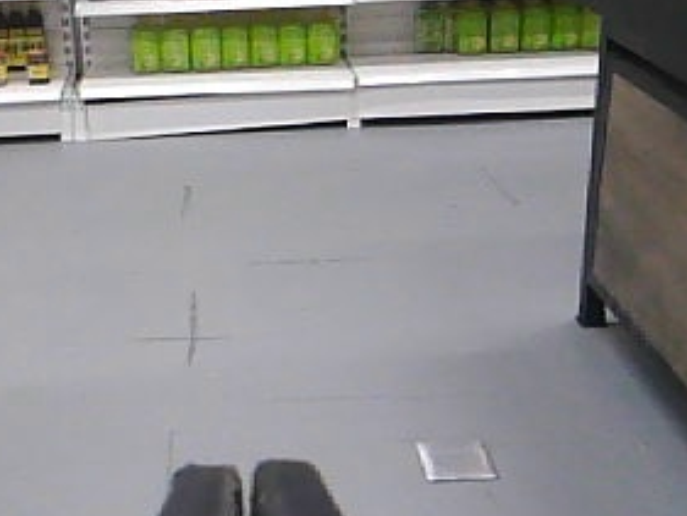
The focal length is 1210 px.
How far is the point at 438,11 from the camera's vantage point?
162.01 inches

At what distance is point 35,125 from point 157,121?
39.7 cm

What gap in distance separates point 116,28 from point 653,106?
8.013 ft

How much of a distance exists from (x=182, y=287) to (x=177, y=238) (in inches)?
12.94

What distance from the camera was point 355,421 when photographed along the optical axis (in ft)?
7.011

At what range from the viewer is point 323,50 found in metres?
4.049

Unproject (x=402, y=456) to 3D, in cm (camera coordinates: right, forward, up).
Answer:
(9.4, 202.2, -32.9)

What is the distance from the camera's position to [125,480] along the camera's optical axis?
1948mm

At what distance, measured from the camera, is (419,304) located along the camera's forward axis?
2.613m

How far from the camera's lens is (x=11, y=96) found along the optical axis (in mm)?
3822

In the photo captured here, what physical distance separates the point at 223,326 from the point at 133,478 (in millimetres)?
606

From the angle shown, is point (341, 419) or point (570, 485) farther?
point (341, 419)

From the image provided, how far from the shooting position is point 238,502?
0.108 meters

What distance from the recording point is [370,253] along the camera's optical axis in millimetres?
2910

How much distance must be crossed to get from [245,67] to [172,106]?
321 millimetres

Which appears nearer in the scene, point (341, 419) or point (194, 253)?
point (341, 419)

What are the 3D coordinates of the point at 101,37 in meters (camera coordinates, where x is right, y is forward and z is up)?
(-0.827, 4.075, 0.752)

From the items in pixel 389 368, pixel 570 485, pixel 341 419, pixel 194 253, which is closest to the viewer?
pixel 570 485

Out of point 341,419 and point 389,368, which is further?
point 389,368

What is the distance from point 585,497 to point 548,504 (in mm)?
63

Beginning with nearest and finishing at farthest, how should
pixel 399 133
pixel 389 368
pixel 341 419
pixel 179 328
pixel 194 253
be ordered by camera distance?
1. pixel 341 419
2. pixel 389 368
3. pixel 179 328
4. pixel 194 253
5. pixel 399 133

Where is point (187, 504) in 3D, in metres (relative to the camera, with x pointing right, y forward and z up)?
(-0.014, 0.107, -0.022)

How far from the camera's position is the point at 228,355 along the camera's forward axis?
237.9 centimetres
